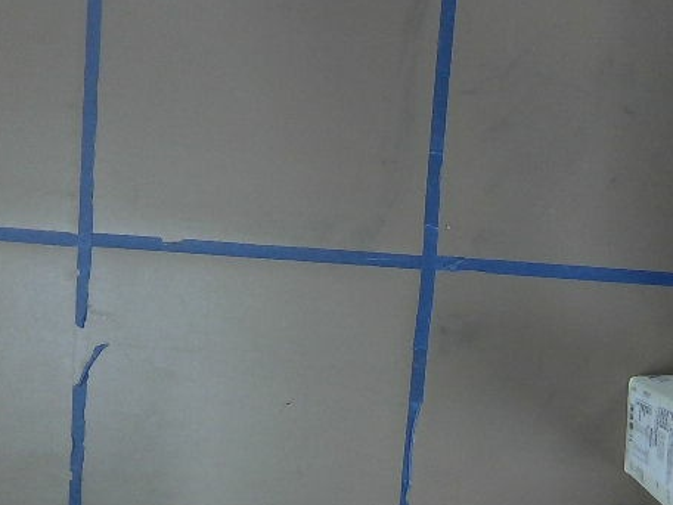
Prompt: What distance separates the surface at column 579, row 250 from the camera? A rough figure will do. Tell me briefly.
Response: The surface at column 579, row 250 is at a depth of 48 centimeters.

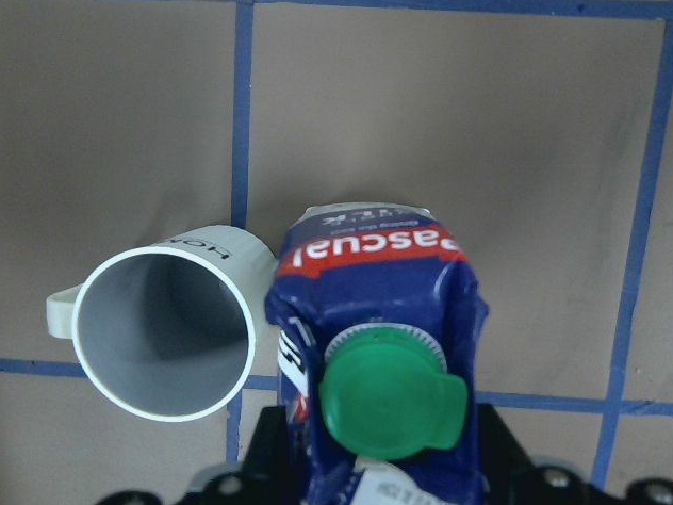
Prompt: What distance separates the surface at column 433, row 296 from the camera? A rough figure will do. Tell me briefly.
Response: The surface at column 433, row 296 is at a depth of 12 centimeters.

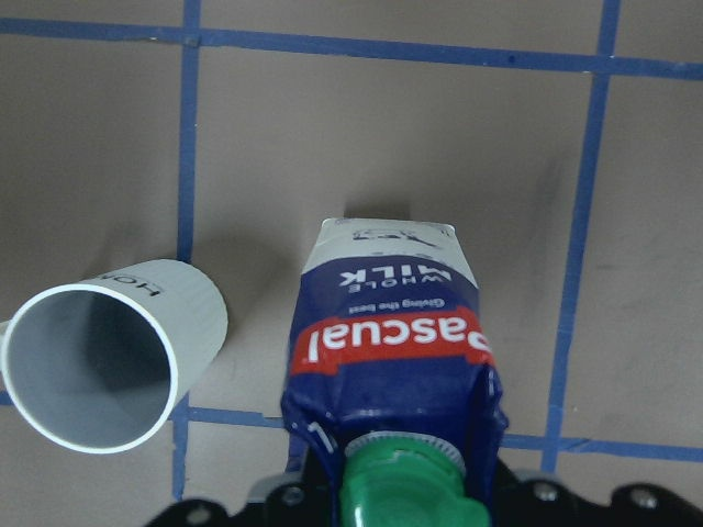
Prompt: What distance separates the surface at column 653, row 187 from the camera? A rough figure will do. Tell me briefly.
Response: The surface at column 653, row 187 is at a depth of 31 centimeters.

